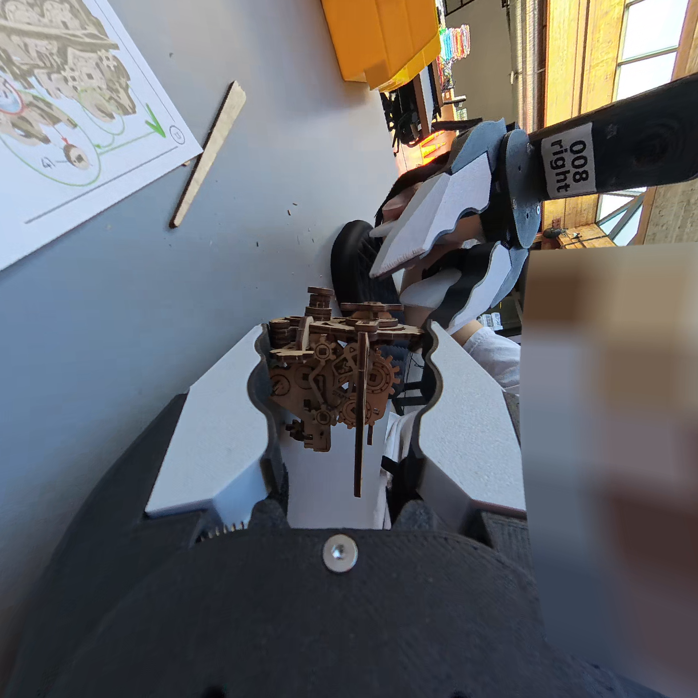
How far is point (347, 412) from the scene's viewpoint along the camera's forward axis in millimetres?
134

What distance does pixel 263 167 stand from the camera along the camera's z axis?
17.1 cm

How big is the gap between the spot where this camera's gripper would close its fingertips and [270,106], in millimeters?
150

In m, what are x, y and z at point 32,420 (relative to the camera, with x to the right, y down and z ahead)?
(-0.078, 0.018, 0.072)

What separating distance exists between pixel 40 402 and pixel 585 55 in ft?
25.169

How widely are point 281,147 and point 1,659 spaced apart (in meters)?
0.238

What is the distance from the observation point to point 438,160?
0.599 feet

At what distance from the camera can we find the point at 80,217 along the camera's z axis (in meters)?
0.085

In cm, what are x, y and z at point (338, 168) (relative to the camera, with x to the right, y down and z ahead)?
(-1.0, -17.3, 28.0)

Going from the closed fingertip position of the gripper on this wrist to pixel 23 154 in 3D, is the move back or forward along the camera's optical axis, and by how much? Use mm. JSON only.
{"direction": "back", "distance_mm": 77}

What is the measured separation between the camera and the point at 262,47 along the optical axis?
0.607 feet

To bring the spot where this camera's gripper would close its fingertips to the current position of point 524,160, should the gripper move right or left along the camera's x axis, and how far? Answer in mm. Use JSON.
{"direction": "right", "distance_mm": 111}

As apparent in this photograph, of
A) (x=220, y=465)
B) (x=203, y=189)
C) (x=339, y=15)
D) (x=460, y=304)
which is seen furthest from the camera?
(x=339, y=15)

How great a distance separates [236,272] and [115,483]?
10.1 centimetres

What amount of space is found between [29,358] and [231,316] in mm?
69

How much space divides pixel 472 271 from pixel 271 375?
0.134 meters

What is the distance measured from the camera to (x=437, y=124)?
259.3 centimetres

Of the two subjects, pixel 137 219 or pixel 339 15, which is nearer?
pixel 137 219

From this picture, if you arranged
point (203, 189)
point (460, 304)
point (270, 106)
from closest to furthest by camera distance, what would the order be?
1. point (203, 189)
2. point (460, 304)
3. point (270, 106)

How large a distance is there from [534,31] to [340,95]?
7.422 m

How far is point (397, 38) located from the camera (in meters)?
0.285

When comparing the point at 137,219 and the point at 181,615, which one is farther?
the point at 137,219

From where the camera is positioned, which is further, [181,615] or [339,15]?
[339,15]

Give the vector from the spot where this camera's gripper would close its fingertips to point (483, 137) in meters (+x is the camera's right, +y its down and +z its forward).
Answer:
(0.074, -0.101, 0.007)

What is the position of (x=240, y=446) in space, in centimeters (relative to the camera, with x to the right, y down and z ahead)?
(-2.7, 2.4, 7.3)

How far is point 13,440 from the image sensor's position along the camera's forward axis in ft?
0.225

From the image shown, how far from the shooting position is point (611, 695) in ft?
0.123
